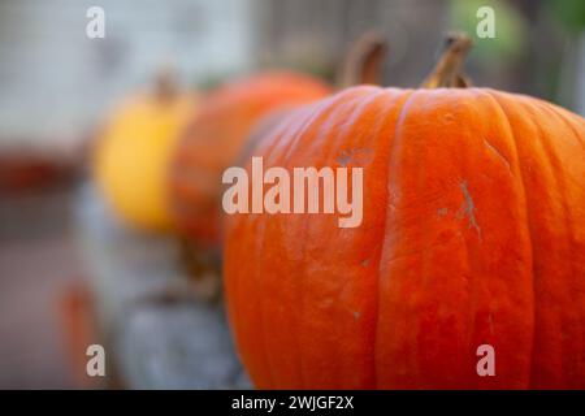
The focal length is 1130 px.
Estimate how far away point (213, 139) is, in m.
1.289
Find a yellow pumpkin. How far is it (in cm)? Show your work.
Pixel: (142, 155)
Edge pixels: (126, 221), (160, 79)
Span in the image = sqrt((160 - 126)^2 + (221 - 79)^2) = 146 px
Real span: about 22.0 cm
Depth = focal length * real span / span in the image = 1130 * 22.0 / 146 = 170.3 cm
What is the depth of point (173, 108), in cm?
177.2
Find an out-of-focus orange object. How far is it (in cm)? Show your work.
Pixel: (226, 143)
Edge pixels: (173, 217), (282, 72)
Span in the image = sqrt((282 - 173)^2 + (217 - 72)^2) = 181 px
Real span: about 20.9 cm
Depth = focal length * real span / span in the image = 1130 * 20.9 / 181 = 130.5 cm
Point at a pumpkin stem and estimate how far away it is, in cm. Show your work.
Pixel: (451, 64)
Edge pixels: (440, 87), (464, 34)
Span in the image = sqrt((464 - 440)^2 + (87 - 34)^2) = 58 px
Real span: about 4.7 cm
Depth = focal length * real span / span in the image = 1130 * 4.7 / 58 = 91.6 cm
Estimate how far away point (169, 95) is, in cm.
178.7
